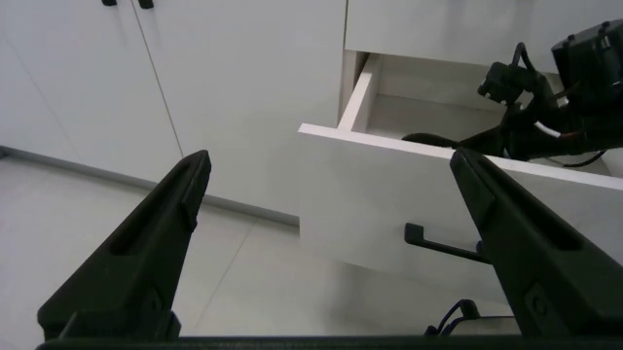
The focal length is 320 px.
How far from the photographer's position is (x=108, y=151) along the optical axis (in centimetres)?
85.4

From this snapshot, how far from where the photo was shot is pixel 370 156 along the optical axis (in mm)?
316

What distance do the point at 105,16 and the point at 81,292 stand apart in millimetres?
708

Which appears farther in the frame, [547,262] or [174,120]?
[174,120]

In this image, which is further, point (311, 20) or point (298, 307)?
point (298, 307)

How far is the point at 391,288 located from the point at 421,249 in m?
0.420

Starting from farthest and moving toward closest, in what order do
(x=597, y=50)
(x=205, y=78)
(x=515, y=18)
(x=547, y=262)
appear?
(x=205, y=78), (x=515, y=18), (x=597, y=50), (x=547, y=262)

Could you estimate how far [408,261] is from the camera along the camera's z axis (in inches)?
15.88

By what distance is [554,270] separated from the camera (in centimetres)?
7.5

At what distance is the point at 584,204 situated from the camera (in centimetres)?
28.0

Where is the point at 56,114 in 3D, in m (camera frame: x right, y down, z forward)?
(-0.660, -0.166, 0.820)

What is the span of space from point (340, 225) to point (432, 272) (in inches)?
5.33

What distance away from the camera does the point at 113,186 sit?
0.984m

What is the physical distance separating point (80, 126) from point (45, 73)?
0.142m

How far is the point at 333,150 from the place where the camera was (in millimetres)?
325

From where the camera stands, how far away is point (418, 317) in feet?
2.344

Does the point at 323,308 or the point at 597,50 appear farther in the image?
the point at 323,308

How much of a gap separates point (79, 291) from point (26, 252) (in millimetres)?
1063

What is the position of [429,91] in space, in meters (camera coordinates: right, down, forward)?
(0.259, -0.187, 0.689)

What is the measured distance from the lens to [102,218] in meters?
0.908

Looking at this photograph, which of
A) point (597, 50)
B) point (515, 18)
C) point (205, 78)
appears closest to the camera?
point (597, 50)

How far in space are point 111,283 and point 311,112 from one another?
54.6 cm

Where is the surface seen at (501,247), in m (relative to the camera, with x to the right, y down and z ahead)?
(0.059, 0.022, 0.098)
